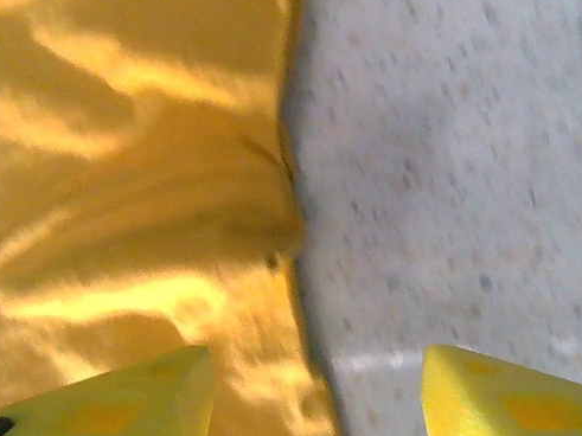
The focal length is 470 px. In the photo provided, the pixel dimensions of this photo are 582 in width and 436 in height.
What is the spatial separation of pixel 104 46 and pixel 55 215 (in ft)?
0.20

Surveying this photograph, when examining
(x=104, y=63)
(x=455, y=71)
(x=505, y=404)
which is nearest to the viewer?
(x=505, y=404)

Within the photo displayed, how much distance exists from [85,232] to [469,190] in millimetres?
130

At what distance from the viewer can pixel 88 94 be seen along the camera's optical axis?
16.1cm

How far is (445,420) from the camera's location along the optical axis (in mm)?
80

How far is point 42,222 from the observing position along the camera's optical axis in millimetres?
173

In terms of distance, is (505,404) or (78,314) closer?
(505,404)

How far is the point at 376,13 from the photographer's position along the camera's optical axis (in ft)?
0.45

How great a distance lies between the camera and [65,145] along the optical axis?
0.545 feet

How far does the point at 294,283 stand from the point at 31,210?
10.2 cm

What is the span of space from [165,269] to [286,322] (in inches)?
1.71

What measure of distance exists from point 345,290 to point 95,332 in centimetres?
9.4

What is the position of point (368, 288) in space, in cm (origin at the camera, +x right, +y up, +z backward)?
(2.5, -2.3, -15.3)

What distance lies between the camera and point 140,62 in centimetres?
15.5

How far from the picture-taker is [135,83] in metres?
0.16

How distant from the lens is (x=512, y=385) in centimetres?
7.2

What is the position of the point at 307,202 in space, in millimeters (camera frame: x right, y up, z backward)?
(6, 5, -152)

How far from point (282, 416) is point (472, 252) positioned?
0.285ft

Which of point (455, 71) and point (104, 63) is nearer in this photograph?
point (455, 71)

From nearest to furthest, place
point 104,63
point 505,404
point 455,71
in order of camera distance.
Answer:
point 505,404, point 455,71, point 104,63

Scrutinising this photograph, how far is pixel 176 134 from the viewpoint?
0.16 metres

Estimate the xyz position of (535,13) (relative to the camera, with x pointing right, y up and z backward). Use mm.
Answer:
(70, 59, -127)
